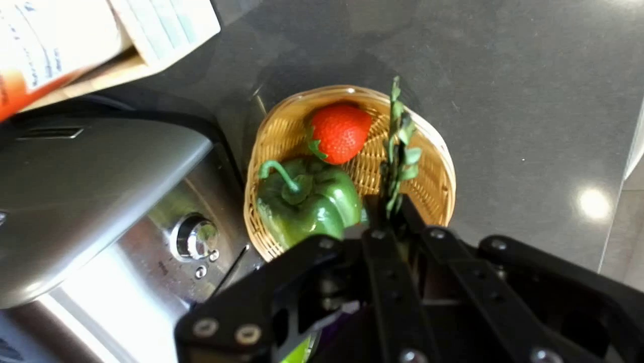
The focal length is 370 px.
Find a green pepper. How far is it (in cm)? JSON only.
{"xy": [309, 204], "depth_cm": 28.0}
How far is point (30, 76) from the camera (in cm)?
17.7
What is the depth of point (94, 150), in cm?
29.3
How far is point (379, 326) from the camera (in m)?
0.076
